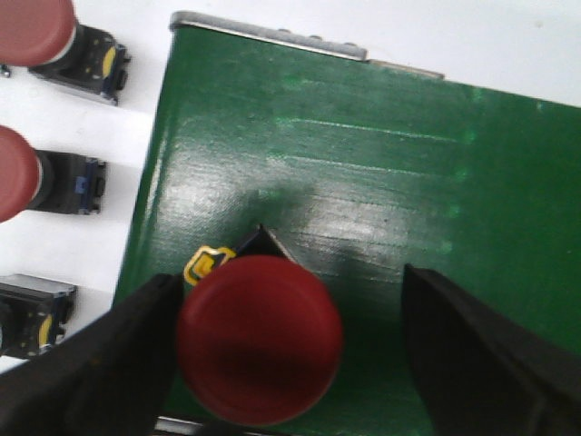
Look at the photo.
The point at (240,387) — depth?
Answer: I'd estimate 0.098 metres.
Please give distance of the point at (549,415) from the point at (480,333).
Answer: Around 0.021 metres, point to point.
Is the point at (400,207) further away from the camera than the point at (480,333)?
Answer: yes
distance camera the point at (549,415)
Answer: About 0.066 metres.
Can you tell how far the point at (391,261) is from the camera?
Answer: Looks like 0.177 metres.
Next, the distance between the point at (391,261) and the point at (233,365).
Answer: They're about 0.095 metres apart.
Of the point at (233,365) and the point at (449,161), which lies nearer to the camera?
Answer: That's the point at (233,365).
